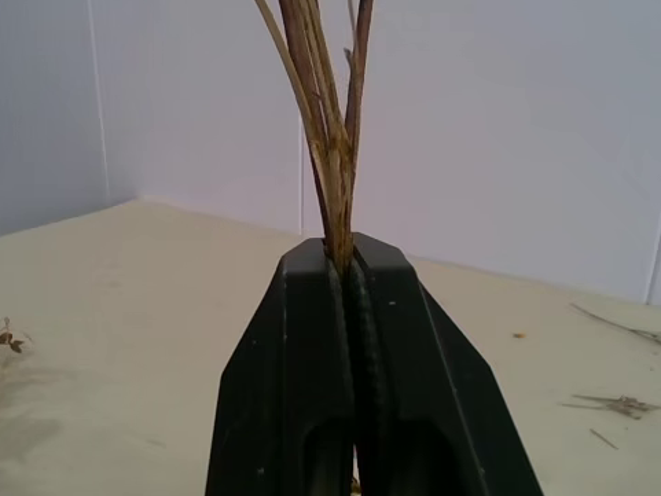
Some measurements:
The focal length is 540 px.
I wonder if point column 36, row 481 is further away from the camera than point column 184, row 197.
No

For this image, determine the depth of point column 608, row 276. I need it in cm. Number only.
59.0

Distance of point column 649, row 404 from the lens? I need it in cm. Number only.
40.7

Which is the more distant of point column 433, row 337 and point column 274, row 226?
point column 274, row 226

